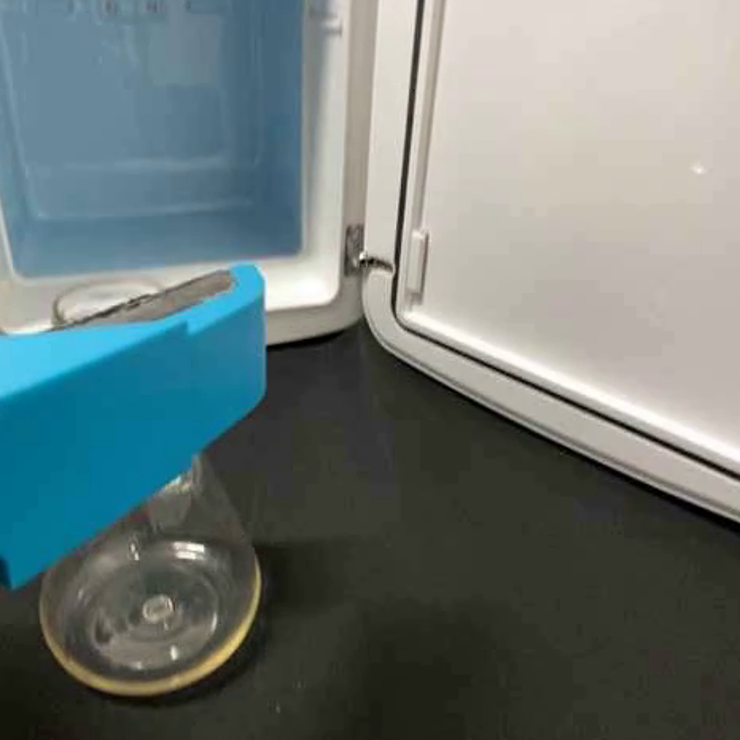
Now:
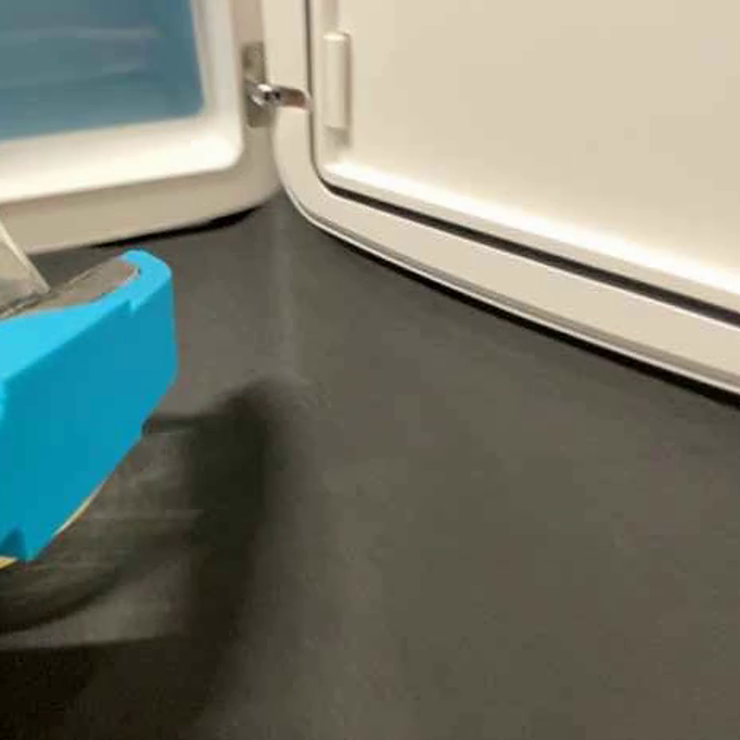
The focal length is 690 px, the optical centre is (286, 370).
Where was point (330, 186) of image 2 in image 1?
[404, 328]
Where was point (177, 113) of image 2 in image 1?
[279, 252]
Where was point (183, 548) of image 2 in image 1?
[328, 572]
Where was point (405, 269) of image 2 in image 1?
[455, 390]
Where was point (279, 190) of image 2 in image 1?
[362, 321]
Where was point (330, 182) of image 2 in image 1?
[405, 325]
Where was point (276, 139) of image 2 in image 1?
[364, 288]
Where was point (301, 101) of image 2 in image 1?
[388, 268]
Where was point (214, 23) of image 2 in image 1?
[322, 200]
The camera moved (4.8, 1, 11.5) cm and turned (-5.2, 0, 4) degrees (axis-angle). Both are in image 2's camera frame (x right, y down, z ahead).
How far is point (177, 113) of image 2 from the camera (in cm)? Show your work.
Same point in image 1: (279, 252)
Lens distortion: small
Without the rotation = (279, 252) rotated by (5.2, 0, -4) degrees = (268, 187)
Parallax in x = 268 - 177 = 91 px
Pixels from centre = 268 - 286 = -18 px
Depth = (focal length · move right - pixels from centre · move ahead) / parallax = (690 · 4.8 - (-18) · 11.5) / 91 = (3312 - (-207)) / 91 = 3519 / 91 = 38.7 cm
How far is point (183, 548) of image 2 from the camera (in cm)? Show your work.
Same point in image 1: (328, 572)
Lens distortion: small
Without the rotation = (328, 572) rotated by (5.2, 0, -4) degrees = (339, 502)
Parallax in x = 339 - 183 = 156 px
Pixels from centre = 339 - 286 = 53 px
Depth = (focal length · move right - pixels from centre · move ahead) / parallax = (690 · 4.8 - 53 · 11.5) / 156 = (3312 - 609.5) / 156 = 2702.5 / 156 = 17.3 cm
